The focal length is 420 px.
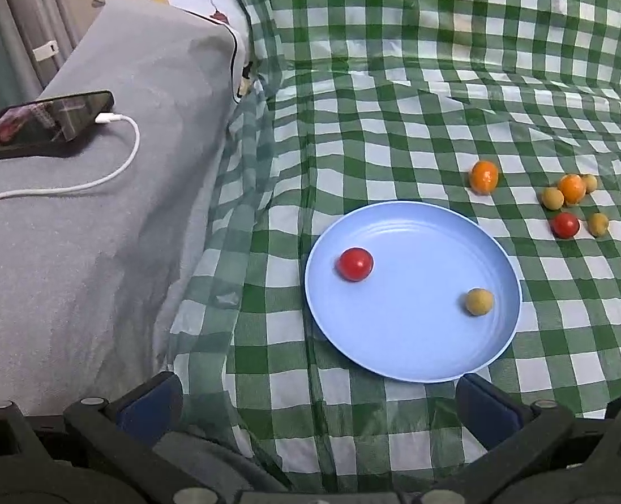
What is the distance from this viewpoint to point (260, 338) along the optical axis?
35.5 centimetres

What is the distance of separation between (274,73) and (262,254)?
0.36m

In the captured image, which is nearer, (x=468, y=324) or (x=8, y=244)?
(x=8, y=244)

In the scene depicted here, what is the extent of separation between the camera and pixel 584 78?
0.62m

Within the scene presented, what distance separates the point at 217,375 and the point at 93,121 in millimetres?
220

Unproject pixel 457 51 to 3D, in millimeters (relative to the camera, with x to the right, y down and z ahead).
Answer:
(248, -347, 632)

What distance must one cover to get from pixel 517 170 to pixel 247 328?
388 mm

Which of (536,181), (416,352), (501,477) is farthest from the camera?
(536,181)

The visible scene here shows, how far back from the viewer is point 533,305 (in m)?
0.36

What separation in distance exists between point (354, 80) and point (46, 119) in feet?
1.47

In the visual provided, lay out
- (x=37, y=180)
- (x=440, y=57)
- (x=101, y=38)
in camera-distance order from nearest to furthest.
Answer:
(x=37, y=180), (x=101, y=38), (x=440, y=57)

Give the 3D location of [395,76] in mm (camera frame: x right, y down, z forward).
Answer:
(135, -284, 625)

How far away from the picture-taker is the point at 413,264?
1.297 feet

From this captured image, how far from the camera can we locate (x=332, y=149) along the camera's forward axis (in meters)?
0.49

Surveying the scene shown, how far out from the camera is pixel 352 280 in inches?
14.95

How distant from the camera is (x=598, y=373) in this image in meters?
0.31

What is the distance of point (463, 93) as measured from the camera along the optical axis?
58.5 cm

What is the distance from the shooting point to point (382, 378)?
325 mm

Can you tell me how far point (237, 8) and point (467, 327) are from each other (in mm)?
541

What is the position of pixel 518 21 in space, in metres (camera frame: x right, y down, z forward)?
(0.352, -0.402, 0.581)

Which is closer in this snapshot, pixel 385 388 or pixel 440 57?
pixel 385 388

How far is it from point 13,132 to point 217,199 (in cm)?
23.1

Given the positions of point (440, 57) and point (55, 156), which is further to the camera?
point (440, 57)
